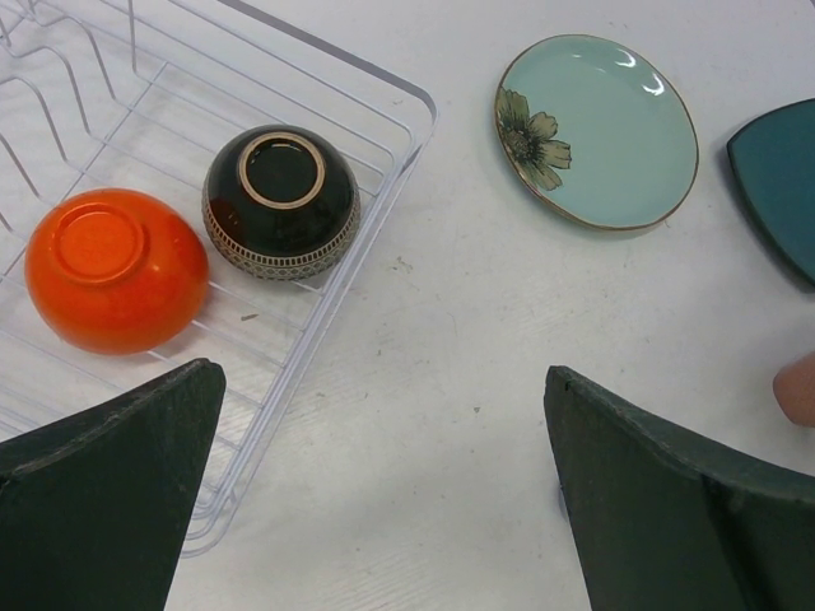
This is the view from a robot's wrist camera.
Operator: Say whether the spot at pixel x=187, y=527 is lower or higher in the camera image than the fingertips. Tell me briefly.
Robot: In the camera image, the spot at pixel x=187, y=527 appears lower than the fingertips.
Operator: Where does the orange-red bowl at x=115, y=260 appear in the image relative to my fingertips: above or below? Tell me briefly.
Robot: The orange-red bowl at x=115, y=260 appears above the fingertips in the image.
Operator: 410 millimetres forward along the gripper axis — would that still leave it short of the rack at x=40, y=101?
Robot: Nope.
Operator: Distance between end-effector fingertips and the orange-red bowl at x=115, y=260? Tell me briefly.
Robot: The Euclidean distance from the gripper fingertips to the orange-red bowl at x=115, y=260 is 23.4 centimetres.
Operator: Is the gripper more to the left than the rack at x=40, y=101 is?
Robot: Nope.
